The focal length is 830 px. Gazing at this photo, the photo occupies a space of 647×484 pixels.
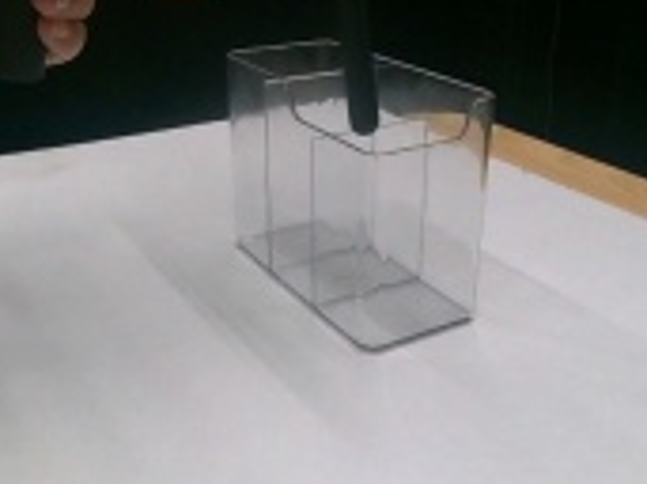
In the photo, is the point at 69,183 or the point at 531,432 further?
the point at 69,183

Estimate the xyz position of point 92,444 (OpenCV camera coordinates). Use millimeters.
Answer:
(-79, 69, 283)

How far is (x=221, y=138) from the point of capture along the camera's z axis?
1.929 ft

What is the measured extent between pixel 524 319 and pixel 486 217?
11.1cm

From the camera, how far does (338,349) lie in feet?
1.12

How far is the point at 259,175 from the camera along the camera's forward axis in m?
0.38

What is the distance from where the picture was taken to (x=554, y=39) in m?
1.53

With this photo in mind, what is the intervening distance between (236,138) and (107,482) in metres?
0.18

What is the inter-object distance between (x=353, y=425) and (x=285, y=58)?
0.608 feet

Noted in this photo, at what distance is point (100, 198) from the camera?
480mm

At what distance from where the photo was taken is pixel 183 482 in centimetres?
26.8

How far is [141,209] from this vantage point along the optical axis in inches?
18.36

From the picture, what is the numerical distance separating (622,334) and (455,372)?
81 millimetres

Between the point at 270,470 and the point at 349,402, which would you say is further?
the point at 349,402

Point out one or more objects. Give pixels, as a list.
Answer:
- clear plastic holder [365, 194]

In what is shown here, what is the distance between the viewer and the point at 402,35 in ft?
4.79

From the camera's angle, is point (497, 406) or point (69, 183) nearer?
point (497, 406)

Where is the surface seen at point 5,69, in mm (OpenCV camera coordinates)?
(-120, -65, 302)
